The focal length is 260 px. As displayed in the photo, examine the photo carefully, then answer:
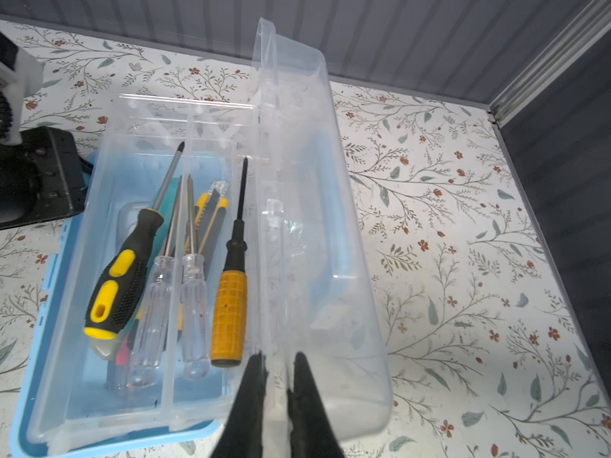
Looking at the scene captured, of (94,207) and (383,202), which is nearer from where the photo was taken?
(94,207)

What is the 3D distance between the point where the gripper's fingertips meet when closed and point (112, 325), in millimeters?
144

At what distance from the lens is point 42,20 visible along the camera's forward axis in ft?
1.448

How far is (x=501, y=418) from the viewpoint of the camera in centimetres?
32.9

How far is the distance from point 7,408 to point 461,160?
695mm

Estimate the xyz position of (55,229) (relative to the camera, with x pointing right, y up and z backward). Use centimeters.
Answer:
(-31.1, 0.0, -28.8)

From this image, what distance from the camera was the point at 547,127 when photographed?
0.544m

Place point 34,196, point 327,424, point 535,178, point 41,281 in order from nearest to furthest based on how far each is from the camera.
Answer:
point 327,424, point 34,196, point 41,281, point 535,178

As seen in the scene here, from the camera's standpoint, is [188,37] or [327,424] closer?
[327,424]

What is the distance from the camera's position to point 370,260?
37.5cm

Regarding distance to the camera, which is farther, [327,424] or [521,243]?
[521,243]

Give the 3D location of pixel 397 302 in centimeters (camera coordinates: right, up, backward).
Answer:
(11.9, -9.1, -35.8)

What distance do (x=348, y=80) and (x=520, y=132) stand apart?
0.384m

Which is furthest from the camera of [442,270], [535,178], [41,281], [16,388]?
[535,178]

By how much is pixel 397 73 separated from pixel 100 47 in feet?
1.912

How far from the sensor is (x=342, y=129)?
47.2cm

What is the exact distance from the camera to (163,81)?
42.4 centimetres

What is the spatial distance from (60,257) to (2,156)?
0.255 feet

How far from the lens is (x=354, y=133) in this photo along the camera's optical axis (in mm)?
474

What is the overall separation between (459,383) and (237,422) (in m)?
0.360

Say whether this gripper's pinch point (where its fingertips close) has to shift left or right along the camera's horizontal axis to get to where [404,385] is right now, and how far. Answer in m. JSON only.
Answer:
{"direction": "right", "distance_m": 0.124}

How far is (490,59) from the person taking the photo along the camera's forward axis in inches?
21.41

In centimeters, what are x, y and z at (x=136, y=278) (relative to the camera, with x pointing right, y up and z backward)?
(-12.9, -3.5, -18.4)

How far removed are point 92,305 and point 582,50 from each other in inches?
31.24

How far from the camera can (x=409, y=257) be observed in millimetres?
392

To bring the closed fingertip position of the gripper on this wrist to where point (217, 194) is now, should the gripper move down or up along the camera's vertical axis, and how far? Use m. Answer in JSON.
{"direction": "up", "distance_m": 0.081}

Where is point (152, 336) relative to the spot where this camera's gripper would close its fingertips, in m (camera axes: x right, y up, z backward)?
(-0.098, -0.024, -0.079)
